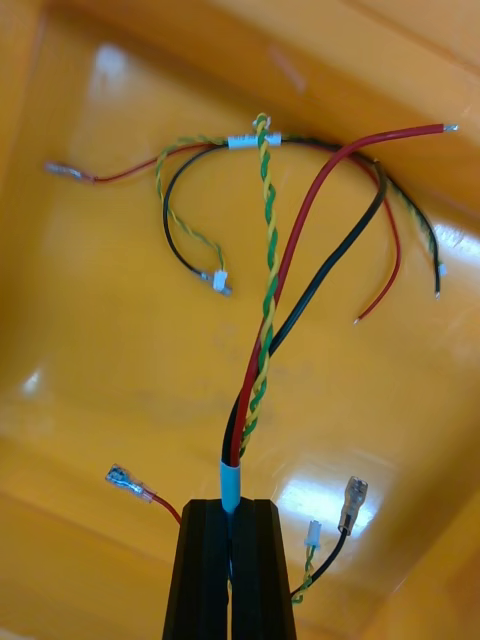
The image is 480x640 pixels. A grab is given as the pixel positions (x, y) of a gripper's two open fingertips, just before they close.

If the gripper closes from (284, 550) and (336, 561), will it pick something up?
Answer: Yes

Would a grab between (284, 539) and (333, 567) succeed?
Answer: Yes

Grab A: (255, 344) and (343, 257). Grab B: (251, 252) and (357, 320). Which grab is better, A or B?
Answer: A

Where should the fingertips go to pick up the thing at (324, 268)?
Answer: [[256, 326], [358, 245]]

